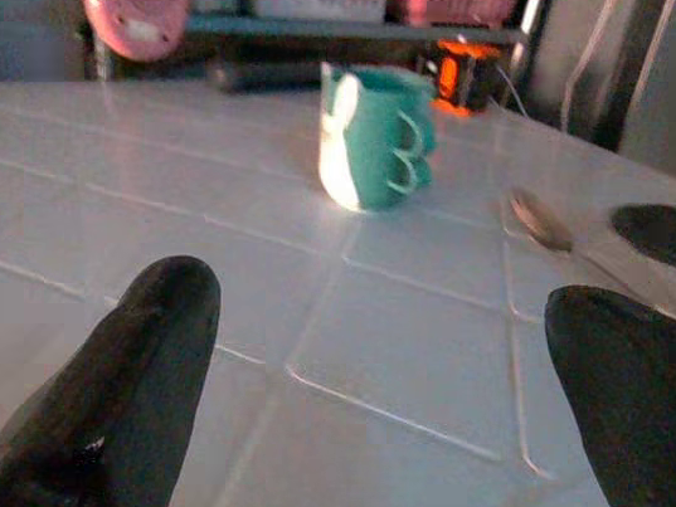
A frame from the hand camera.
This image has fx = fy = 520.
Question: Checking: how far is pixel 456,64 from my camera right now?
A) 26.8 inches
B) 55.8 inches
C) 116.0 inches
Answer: A

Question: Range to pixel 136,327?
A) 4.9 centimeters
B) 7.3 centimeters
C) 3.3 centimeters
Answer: B

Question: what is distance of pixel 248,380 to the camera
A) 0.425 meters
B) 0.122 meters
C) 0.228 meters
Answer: C

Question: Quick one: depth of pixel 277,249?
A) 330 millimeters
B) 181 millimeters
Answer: A

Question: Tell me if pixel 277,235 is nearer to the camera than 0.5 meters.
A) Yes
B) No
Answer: A

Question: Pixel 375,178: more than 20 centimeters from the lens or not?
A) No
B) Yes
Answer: B

